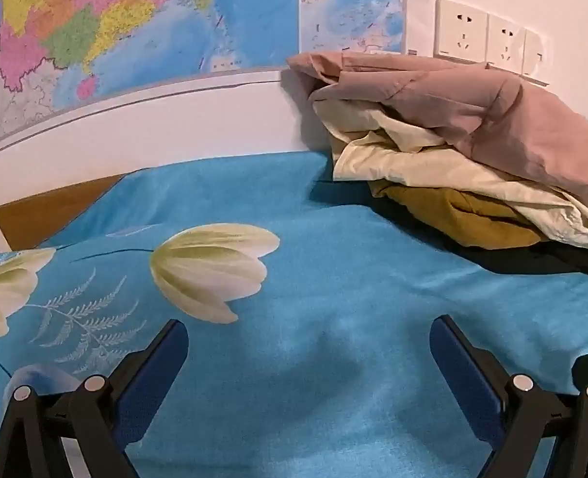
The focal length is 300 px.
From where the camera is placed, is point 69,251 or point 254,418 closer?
point 254,418

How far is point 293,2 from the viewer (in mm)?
249

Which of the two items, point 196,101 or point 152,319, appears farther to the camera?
point 196,101

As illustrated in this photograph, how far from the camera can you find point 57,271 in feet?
0.82

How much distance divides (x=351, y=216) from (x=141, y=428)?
0.925 feet

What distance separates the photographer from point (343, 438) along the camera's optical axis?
5.88 inches

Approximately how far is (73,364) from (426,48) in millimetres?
499

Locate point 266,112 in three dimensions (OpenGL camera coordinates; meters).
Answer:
(-0.033, 0.145, -0.324)

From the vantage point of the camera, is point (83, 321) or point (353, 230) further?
point (353, 230)

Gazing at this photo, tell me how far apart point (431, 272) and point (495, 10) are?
15.05 inches

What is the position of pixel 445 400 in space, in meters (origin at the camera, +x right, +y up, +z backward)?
(0.100, -0.109, -0.161)

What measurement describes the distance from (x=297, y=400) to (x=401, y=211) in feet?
0.77

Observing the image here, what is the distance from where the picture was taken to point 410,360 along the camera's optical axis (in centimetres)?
18.8

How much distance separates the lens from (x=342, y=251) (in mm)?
279

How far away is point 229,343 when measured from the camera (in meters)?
0.21

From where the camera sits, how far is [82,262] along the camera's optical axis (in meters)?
0.26

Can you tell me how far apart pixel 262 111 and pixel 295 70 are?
0.07m

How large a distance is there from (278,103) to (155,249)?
0.689ft

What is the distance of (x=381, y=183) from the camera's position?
292 mm

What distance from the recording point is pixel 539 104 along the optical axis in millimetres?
171

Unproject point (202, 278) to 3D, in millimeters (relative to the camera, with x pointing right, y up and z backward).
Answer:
(-82, -35, -256)
